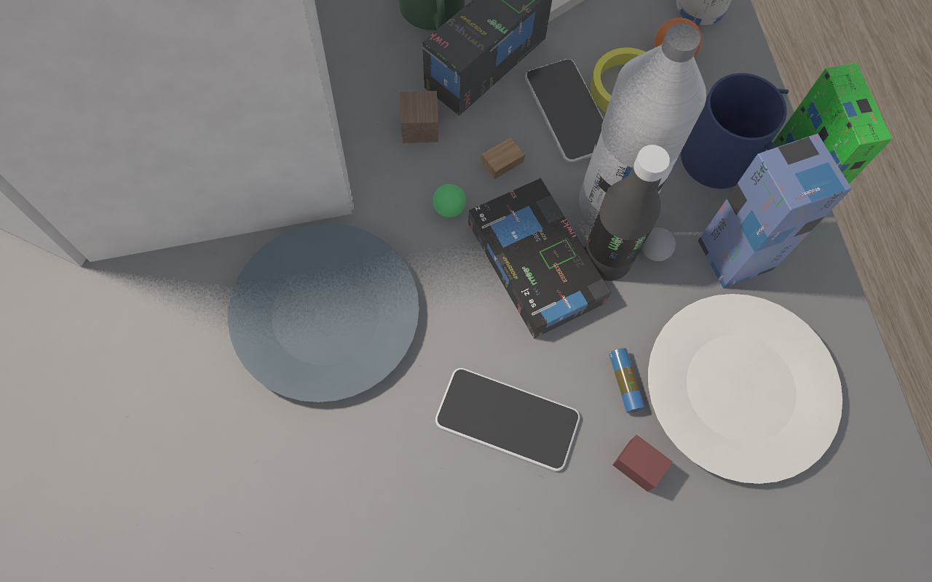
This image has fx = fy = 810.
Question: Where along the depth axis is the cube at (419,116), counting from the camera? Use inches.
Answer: 38.9 inches

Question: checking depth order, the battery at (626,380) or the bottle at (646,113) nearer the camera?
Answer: The bottle

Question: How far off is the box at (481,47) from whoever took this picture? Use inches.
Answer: 38.2 inches

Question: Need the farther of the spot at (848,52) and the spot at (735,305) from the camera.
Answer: The spot at (848,52)

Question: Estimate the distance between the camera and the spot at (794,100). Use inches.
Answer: 77.3 inches

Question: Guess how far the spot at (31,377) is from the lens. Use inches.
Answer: 35.7 inches

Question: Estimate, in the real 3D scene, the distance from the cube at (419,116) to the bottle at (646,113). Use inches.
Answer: 12.7 inches

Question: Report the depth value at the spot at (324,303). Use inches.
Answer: 37.1 inches

